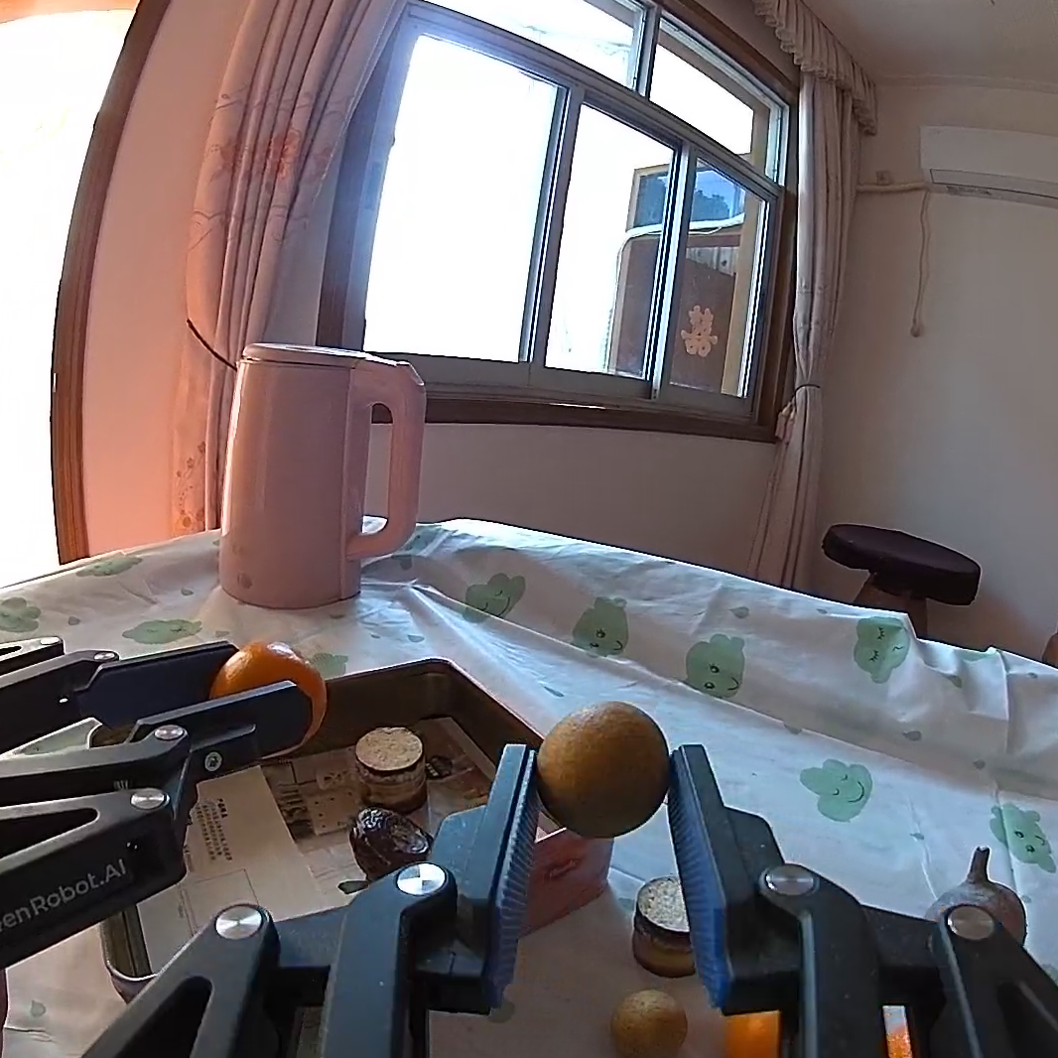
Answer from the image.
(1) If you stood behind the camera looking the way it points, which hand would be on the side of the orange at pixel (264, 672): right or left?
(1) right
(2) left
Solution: 2
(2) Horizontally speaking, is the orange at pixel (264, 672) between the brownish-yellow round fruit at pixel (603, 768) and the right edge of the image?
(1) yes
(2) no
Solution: 2
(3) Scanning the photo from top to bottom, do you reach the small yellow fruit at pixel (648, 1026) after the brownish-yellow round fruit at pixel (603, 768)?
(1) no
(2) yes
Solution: 2
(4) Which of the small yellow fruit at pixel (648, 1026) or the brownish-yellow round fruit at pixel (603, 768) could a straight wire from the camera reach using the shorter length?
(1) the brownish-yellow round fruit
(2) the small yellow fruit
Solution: 1
